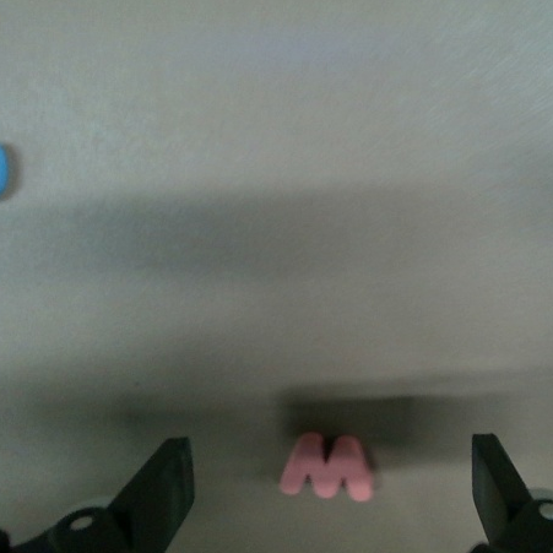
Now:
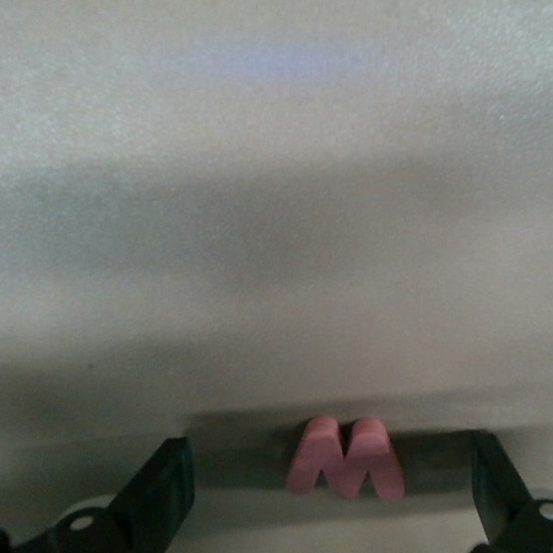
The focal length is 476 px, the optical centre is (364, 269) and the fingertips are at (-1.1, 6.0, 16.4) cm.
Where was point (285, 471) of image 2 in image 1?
[279, 471]
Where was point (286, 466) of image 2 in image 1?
[280, 467]
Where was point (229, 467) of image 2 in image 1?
[233, 465]
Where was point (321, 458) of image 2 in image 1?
[307, 465]
